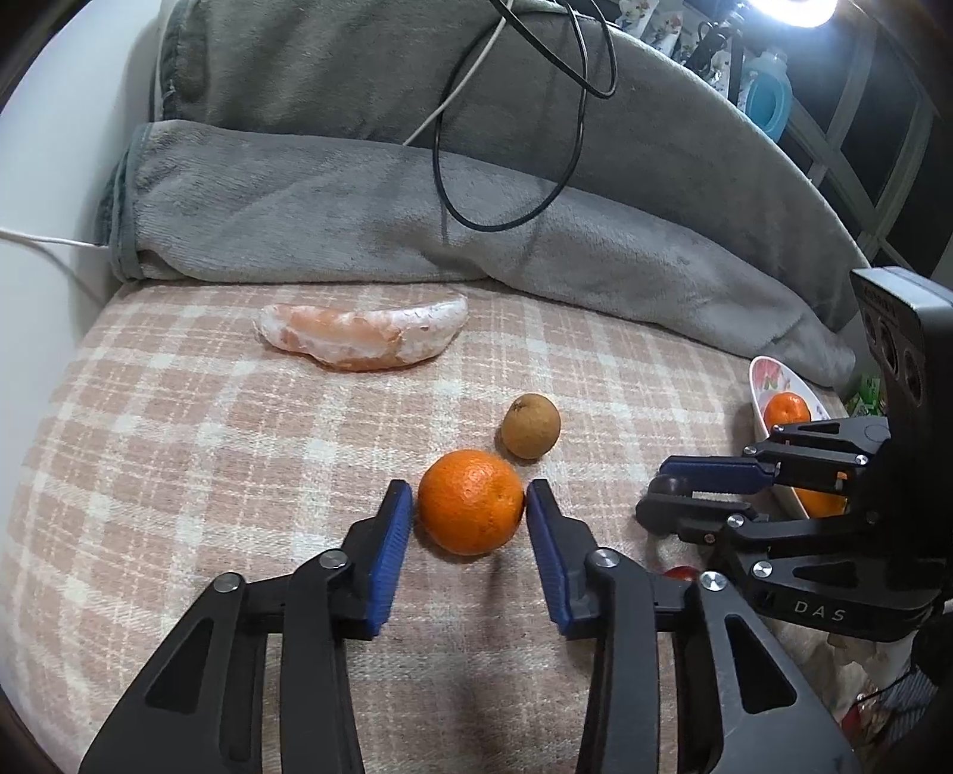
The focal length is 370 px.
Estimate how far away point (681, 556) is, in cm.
14.2
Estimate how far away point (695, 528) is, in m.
0.118
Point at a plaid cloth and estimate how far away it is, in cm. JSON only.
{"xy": [193, 452], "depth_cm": 11.4}
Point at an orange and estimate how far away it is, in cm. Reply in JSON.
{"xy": [471, 493], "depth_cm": 10.8}
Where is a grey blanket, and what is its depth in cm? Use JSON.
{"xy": [203, 202], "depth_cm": 14.7}
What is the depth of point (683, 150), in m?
0.192
